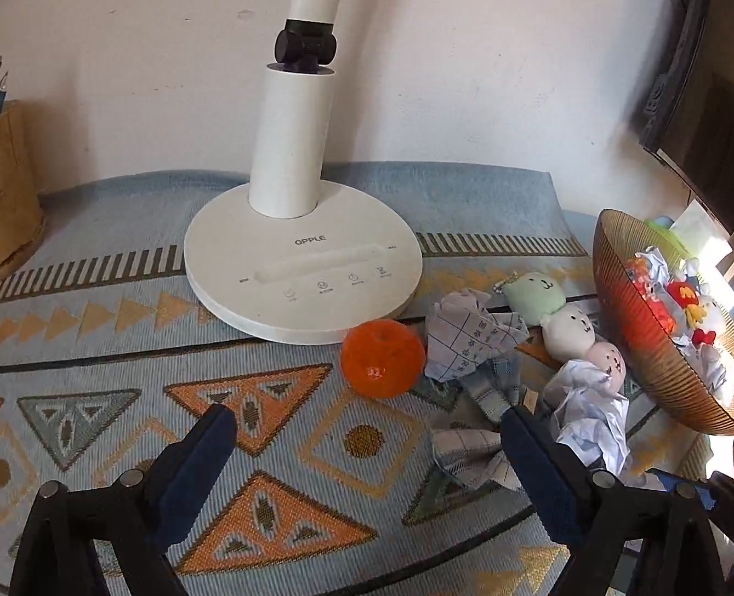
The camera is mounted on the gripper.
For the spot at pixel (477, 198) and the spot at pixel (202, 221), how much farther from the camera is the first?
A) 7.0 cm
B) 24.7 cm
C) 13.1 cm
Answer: C
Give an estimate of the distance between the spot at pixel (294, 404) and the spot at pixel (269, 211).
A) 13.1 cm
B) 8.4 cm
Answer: A
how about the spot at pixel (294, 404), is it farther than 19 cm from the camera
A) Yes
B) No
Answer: B
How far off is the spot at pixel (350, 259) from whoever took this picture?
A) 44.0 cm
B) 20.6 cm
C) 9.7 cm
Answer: B
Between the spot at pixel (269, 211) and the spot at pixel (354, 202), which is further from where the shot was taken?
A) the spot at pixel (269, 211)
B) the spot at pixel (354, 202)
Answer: B
